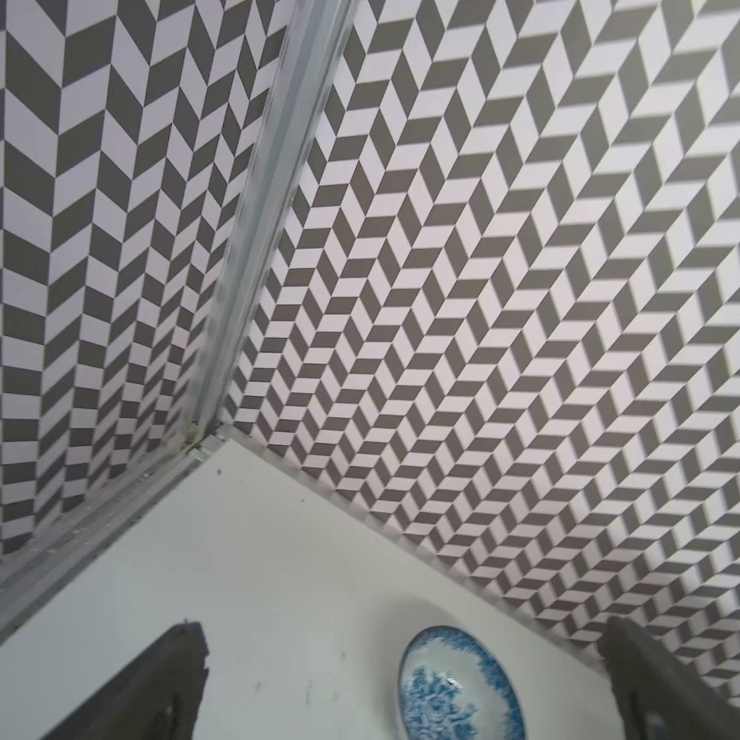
> How far must I push the gripper forward so the fingertips line up with the blue-and-white patterned bowl near column 458, row 702?
6.0 in
> The gripper must shift which way to line up with the blue-and-white patterned bowl near column 458, row 702, left or right?
Right
